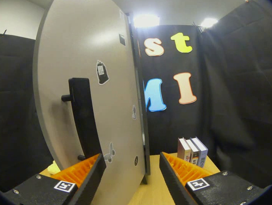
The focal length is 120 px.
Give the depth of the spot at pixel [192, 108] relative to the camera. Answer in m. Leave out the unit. 1.025
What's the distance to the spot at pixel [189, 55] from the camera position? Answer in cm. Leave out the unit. 101.3
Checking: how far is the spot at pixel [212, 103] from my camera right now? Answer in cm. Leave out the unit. 96.6
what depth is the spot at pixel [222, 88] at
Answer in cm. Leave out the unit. 86.7
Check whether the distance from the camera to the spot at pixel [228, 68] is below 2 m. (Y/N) Y
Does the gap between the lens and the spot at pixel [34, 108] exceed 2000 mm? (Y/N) N
